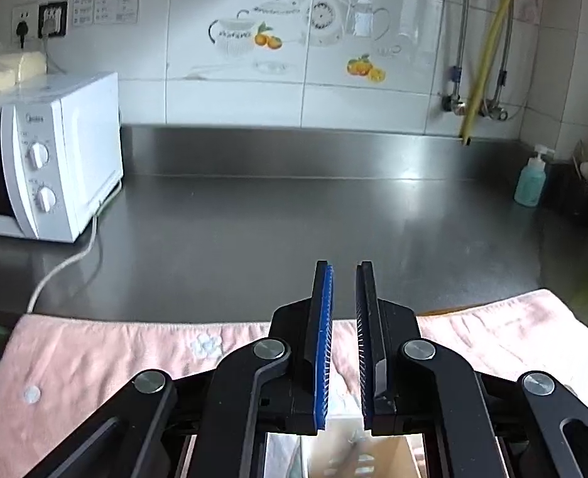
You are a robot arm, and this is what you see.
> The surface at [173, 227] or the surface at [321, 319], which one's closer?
The surface at [321, 319]
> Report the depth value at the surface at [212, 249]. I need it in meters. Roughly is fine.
About 0.64 metres
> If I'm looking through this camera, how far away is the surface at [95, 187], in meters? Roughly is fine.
About 0.67 metres
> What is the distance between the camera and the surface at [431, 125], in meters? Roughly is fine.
About 0.93 metres
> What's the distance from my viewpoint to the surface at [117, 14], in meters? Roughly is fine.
About 0.71 metres
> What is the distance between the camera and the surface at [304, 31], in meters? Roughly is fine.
About 0.78 metres
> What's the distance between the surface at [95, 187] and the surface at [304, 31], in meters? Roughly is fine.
About 0.56 metres
